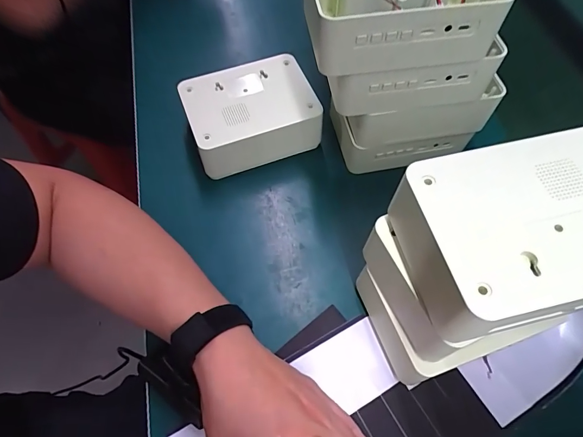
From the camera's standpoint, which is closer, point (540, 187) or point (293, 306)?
point (540, 187)

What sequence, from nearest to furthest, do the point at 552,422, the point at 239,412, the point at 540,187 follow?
the point at 540,187, the point at 239,412, the point at 552,422

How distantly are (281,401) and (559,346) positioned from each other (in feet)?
0.818

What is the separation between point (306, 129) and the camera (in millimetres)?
397

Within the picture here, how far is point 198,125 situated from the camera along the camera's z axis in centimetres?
38.0

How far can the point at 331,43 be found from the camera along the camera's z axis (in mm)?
268

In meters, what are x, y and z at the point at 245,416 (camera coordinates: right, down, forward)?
(-0.032, 0.134, 0.251)

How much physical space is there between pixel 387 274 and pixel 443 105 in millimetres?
177

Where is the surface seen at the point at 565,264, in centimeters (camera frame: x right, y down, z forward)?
(14.6, 2.5, 19.8)

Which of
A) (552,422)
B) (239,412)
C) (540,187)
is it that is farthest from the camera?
(552,422)

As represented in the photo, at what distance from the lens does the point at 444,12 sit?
25.8 cm

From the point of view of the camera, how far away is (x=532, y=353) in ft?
1.066

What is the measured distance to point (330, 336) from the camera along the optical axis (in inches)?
13.45

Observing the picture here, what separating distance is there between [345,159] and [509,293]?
27.6cm

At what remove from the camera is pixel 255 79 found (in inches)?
16.22

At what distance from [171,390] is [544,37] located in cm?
62.9

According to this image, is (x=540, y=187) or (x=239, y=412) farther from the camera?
(x=239, y=412)

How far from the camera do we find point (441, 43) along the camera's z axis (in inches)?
11.08

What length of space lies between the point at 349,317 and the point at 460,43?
0.249 meters

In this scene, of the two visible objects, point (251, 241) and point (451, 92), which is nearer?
point (451, 92)

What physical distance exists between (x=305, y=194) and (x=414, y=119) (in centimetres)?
13.8

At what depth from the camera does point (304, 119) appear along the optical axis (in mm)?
389

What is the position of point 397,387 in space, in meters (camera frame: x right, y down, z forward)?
(0.092, 0.147, 0.321)
